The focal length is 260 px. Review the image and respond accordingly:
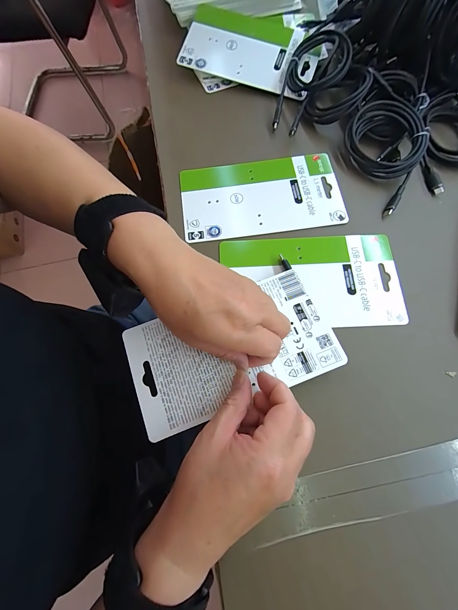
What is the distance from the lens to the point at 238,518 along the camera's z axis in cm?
15.9

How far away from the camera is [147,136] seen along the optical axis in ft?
2.228

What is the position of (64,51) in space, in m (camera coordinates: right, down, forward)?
(-0.604, -0.932, 0.969)

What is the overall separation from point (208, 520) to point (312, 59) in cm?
50.7

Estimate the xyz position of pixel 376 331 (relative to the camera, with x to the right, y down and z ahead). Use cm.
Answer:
(14.0, 2.5, 25.1)

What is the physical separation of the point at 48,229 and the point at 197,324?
3.601 ft

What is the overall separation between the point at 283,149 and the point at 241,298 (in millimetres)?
254

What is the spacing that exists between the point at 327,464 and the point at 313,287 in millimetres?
157

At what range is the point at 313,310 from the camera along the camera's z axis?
0.245 metres

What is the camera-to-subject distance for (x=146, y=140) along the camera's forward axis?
68.4 cm

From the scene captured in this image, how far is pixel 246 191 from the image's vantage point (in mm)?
306

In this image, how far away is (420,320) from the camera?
0.832ft

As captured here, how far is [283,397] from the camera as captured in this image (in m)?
0.185

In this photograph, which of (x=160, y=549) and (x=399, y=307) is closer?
(x=160, y=549)

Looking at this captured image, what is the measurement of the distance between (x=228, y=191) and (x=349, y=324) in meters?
0.197

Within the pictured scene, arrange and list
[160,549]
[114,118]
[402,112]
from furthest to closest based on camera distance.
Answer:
[114,118]
[402,112]
[160,549]

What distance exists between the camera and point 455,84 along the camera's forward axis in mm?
315

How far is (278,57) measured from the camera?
0.350m

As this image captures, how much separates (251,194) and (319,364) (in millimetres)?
203

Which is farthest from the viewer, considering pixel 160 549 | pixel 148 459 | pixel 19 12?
pixel 19 12

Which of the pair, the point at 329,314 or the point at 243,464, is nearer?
the point at 243,464

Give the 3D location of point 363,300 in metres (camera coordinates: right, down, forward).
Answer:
(0.133, -0.004, 0.261)

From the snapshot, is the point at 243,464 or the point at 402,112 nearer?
the point at 243,464
